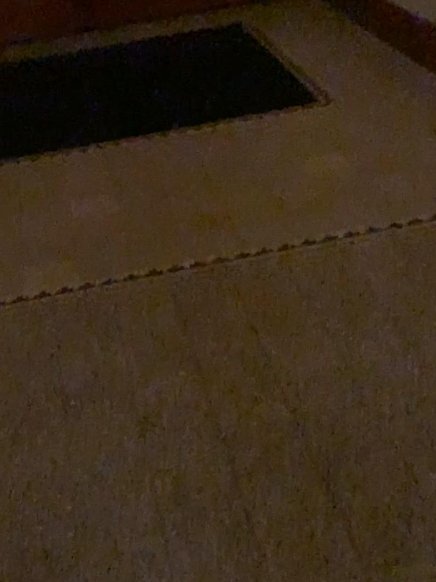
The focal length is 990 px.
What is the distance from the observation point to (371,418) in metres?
2.51

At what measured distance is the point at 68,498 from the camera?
2.37 m

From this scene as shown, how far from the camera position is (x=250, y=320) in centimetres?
305

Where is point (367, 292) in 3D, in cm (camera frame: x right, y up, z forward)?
(47, 0, 312)

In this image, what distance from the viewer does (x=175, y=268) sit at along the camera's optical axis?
3.46 m

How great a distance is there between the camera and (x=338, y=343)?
113 inches

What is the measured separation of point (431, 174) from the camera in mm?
3928

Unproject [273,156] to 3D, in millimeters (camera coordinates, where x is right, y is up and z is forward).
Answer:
(240, 580, 4354)

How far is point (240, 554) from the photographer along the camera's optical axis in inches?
83.3

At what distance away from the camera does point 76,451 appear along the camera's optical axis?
99.9 inches

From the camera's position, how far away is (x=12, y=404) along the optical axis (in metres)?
2.78

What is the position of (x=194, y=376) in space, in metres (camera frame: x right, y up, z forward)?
(-0.07, -0.24, 2.80)
